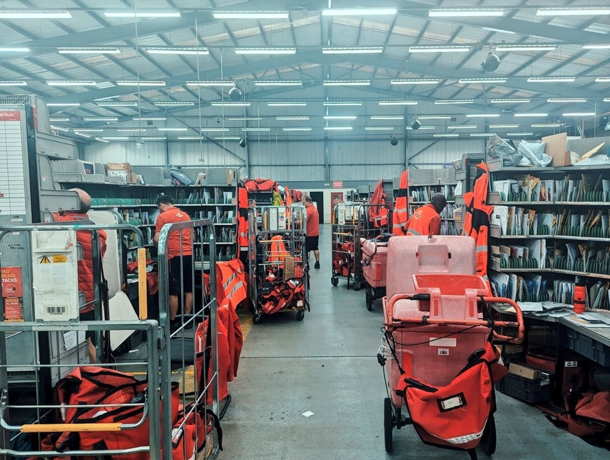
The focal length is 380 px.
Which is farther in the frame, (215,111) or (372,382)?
(215,111)

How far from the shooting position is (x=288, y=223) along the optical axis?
670 centimetres

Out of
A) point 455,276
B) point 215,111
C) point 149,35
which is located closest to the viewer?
point 455,276

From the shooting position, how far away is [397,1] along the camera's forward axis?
8766 millimetres

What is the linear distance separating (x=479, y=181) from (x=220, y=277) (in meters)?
2.84

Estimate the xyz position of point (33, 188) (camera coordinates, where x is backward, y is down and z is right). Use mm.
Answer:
(-2703, -295, -1911)

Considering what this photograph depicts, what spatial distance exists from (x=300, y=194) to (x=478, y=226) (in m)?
11.5

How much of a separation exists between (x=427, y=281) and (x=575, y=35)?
10215mm

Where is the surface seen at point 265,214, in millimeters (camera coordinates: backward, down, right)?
(-6105, -240, -623)

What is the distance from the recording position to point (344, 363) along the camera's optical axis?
4.20 m

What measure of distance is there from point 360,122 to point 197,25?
13194 mm

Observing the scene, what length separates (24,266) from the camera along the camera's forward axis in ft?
8.17

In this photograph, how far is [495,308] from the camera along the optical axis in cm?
339

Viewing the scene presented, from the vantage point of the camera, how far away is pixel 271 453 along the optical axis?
2.70 m

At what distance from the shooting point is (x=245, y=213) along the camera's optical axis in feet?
22.4

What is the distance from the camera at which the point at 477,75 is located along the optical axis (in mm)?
13703

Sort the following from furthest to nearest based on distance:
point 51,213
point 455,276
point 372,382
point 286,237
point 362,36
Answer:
point 362,36
point 286,237
point 372,382
point 51,213
point 455,276

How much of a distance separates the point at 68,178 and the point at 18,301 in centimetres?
411

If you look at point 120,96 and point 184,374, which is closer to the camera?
point 184,374

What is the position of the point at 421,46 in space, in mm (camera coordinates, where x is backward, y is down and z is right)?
(-8789, -4197, 2669)

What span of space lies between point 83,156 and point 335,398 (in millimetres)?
23972

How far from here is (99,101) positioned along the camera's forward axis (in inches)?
627
